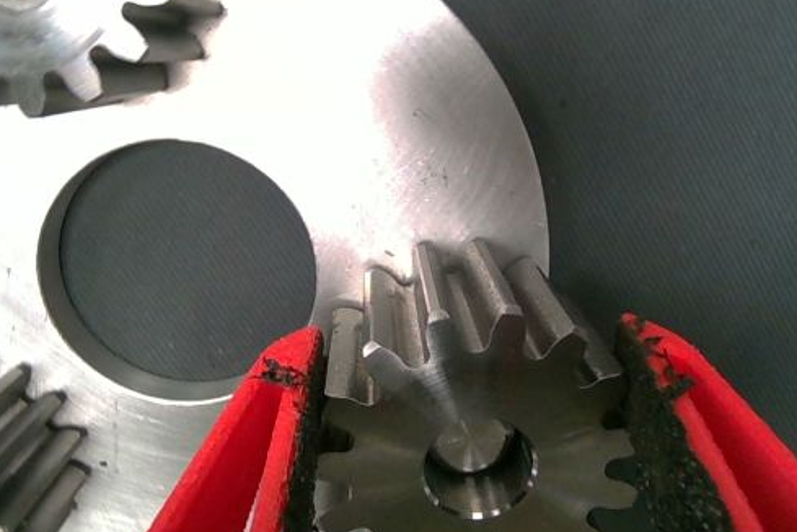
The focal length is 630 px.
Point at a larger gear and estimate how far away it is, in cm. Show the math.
Pixel: (470, 392)
Endpoints: (326, 413), (611, 408)
Apparent size = sqrt((611 - 326)^2 + (413 - 408)^2) = 285 px
Physical size ≈ 3.9 cm
Distance = focal length * physical size / apparent size = 630 * 3.9 / 285 = 8.6 cm
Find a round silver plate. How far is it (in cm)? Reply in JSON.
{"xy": [343, 82], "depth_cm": 11.0}
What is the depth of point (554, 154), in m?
0.122
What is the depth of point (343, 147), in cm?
11.2
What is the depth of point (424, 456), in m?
0.086
